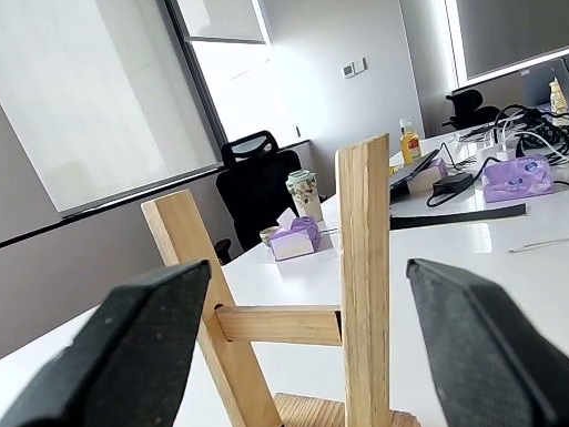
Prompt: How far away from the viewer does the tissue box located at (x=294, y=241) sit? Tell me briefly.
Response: The camera is 0.739 m from the tissue box located at (x=294, y=241).

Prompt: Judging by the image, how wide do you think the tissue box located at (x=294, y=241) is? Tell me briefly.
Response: 0.069 m, roughly.

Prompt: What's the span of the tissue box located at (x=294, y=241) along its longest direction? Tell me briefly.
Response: Around 0.115 m, longest side.

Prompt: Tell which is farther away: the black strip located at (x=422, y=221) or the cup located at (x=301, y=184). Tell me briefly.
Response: I think the cup.

